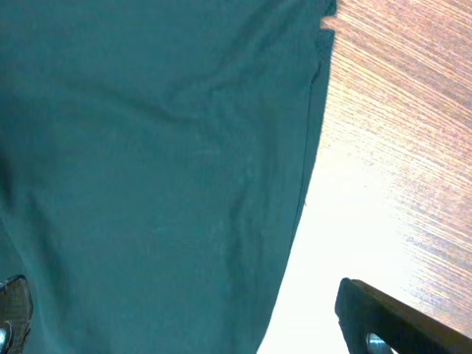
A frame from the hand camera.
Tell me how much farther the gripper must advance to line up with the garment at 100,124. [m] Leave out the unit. 0.174
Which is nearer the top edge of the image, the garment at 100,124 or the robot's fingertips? the garment at 100,124
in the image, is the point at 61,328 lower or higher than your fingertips lower
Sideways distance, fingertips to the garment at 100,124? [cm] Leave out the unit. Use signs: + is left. 7.2
